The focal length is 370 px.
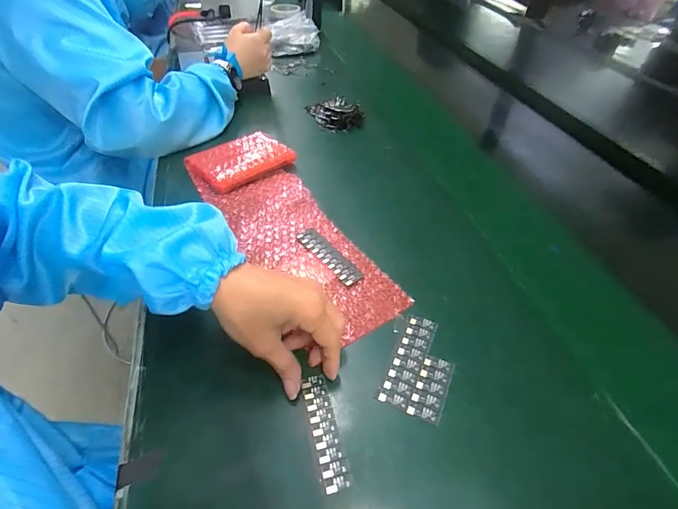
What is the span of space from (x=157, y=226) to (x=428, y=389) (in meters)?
0.26

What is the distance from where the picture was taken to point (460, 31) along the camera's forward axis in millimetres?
1314

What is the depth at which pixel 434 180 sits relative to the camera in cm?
69.4

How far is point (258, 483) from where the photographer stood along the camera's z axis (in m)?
0.27

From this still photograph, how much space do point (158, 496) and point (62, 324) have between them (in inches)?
37.78

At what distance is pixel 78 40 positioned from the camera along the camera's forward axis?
0.49 metres

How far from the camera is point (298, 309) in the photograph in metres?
0.28

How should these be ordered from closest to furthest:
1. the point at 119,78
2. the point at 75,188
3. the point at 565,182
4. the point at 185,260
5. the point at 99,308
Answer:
the point at 185,260 < the point at 75,188 < the point at 119,78 < the point at 565,182 < the point at 99,308

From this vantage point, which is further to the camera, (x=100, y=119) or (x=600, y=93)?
(x=600, y=93)

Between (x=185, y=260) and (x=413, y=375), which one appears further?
(x=413, y=375)

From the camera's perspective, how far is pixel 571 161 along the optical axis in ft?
2.09

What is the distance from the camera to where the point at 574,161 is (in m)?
0.64

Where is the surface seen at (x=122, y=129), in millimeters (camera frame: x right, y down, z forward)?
(-309, -178, 529)

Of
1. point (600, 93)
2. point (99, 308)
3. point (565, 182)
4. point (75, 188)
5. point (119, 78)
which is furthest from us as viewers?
point (99, 308)

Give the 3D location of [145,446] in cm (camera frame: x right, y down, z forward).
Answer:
(-14.8, 14.7, 28.2)

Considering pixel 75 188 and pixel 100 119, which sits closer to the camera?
pixel 75 188

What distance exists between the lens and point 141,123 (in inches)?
20.82

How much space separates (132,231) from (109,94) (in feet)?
1.13

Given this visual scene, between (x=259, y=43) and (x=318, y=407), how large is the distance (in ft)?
2.09

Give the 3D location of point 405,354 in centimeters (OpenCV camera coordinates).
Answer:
(6.0, 9.1, 34.2)

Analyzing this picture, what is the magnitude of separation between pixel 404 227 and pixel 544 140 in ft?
0.96

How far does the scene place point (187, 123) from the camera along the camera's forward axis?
561 millimetres

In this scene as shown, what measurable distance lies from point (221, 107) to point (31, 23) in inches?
9.92
